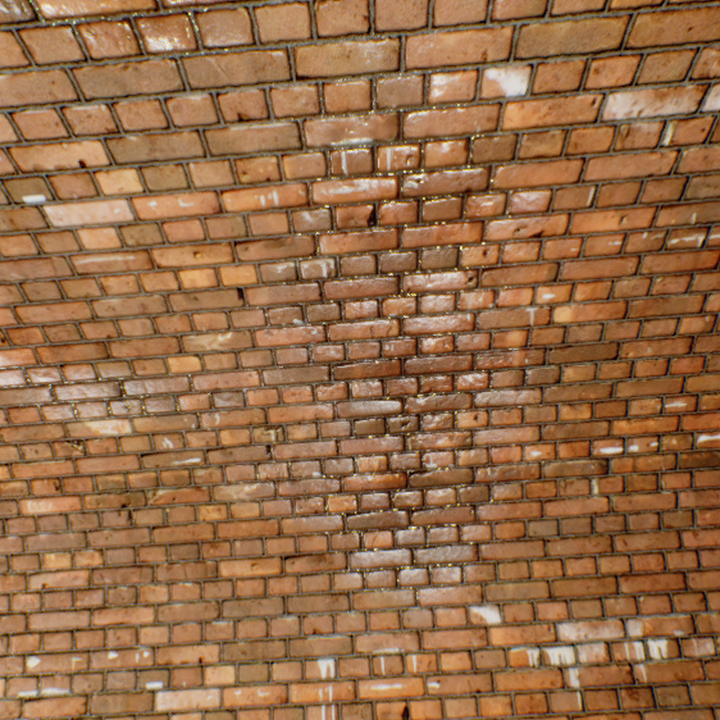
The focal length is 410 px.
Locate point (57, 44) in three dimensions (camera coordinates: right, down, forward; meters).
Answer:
(-0.82, -0.85, 1.09)

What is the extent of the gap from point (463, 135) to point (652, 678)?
2.43 metres

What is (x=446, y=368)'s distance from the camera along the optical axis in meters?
1.82

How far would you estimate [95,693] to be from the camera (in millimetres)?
1879

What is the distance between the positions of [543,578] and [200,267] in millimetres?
2063

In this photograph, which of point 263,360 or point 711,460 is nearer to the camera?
point 263,360

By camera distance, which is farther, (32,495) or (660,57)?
(32,495)

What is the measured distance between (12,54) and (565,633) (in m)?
2.94

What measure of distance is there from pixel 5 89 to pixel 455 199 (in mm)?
1407

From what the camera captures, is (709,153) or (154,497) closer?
(709,153)

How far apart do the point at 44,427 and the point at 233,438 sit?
2.87ft

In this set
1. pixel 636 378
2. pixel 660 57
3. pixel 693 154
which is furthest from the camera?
pixel 636 378

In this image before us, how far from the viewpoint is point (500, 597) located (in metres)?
1.94

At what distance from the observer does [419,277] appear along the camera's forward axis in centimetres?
163

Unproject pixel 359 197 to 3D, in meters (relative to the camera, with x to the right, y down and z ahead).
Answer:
(0.00, -0.57, 1.44)

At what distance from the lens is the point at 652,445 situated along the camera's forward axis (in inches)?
76.1

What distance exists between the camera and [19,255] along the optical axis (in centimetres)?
150

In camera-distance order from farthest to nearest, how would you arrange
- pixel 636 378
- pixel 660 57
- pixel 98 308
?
1. pixel 636 378
2. pixel 98 308
3. pixel 660 57

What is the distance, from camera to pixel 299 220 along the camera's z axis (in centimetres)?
148

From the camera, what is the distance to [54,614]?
6.36 feet

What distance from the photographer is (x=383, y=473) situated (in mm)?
1937

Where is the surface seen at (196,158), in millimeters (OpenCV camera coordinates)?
(-535, -659, 1328)

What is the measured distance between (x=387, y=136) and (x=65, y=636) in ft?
8.55
